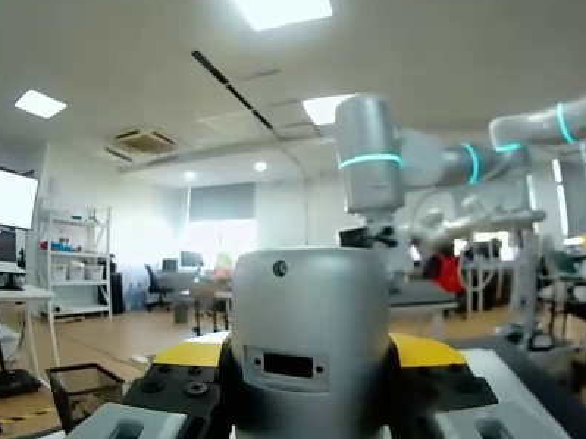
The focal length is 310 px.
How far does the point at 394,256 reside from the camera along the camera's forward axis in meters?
0.429

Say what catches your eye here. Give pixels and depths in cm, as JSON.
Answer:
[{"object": "probe", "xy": [309, 398], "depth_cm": 7.5}]

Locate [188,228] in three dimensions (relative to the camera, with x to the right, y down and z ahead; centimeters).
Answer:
(-204.7, 18.7, 587.7)

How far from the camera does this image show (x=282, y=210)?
551.1cm

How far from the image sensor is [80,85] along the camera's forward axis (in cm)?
241.3

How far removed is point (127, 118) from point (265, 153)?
2063 mm

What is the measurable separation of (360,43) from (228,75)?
1239 millimetres

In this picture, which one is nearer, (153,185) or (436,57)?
(436,57)

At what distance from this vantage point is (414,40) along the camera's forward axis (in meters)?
2.068

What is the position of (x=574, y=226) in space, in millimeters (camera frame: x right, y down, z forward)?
(4375, 191, 3377)

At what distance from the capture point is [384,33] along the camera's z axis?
6.667ft

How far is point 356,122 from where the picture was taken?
0.454m

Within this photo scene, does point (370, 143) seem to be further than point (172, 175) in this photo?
No

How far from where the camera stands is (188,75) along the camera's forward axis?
256.8 cm

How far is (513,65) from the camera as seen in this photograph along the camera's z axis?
212.5 centimetres

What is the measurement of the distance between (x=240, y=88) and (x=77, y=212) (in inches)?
134.86

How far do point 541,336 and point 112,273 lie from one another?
18.351ft

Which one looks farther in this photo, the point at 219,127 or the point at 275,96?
the point at 219,127
